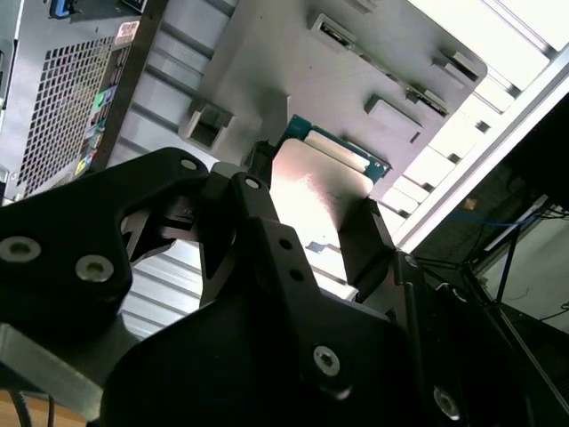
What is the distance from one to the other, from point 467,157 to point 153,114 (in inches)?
12.55

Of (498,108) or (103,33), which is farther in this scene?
(498,108)

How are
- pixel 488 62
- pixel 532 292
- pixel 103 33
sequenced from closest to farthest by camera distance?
1. pixel 103 33
2. pixel 488 62
3. pixel 532 292

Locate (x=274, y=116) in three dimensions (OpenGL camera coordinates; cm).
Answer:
(-0.9, 8.8, -32.7)

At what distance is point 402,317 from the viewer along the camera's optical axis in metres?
0.09

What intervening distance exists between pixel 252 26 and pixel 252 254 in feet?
0.87

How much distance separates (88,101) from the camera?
0.26 metres

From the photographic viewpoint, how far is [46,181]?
0.856 ft

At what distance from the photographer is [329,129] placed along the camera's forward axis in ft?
1.11

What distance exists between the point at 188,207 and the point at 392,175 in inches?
11.66

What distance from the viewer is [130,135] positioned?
0.35m

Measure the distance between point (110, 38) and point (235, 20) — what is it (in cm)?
10.1

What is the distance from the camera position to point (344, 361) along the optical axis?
65 mm

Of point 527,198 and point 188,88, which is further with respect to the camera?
point 527,198

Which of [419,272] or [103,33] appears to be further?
[103,33]

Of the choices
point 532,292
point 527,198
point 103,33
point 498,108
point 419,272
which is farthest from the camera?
point 532,292

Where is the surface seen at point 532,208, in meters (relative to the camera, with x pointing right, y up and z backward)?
(0.746, 0.010, -1.043)

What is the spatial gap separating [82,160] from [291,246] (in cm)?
29.6

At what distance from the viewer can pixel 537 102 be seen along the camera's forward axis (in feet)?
1.09

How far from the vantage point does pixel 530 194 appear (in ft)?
4.06

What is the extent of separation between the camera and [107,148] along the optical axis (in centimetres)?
33.6

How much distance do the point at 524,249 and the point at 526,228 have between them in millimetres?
95

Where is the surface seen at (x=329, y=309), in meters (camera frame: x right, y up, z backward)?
(0.010, -0.021, -0.075)
